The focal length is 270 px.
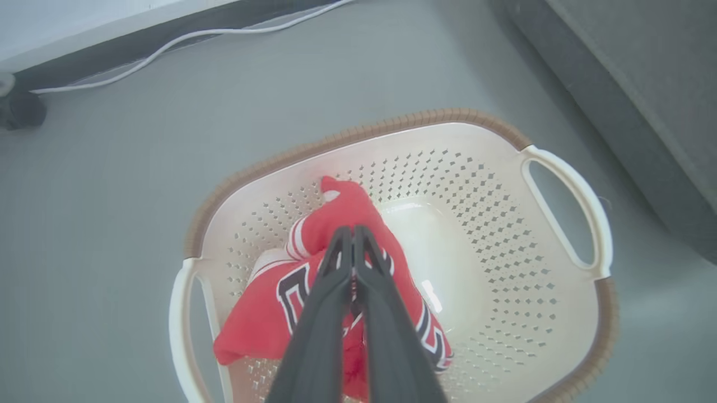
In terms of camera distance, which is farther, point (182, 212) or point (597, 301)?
point (182, 212)

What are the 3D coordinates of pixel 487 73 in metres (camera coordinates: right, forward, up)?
(0.206, 0.445, 0.230)

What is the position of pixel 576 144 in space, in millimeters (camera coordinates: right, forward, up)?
(329, 411, 105)

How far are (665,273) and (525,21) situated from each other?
15.99 inches

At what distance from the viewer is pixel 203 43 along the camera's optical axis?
17.04 inches

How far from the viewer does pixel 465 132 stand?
244 millimetres

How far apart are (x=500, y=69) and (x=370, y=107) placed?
0.233 metres

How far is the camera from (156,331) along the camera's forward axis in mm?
316

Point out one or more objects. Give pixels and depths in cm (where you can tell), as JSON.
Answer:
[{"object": "red jersey", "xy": [259, 317]}, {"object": "dark caster", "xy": [17, 109]}, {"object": "basket", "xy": [482, 263], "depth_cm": 29.0}, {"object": "white cable", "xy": [168, 41]}]

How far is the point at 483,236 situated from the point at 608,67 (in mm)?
230

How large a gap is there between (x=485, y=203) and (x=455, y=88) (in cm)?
25.5

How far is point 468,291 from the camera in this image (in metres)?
0.299

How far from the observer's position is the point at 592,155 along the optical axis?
0.404 metres

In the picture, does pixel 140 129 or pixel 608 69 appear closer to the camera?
pixel 608 69

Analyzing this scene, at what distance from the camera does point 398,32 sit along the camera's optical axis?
0.462 metres

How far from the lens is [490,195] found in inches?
10.16

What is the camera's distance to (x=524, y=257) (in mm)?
240

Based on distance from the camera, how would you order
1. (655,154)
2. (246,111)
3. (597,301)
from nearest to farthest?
1. (597,301)
2. (655,154)
3. (246,111)
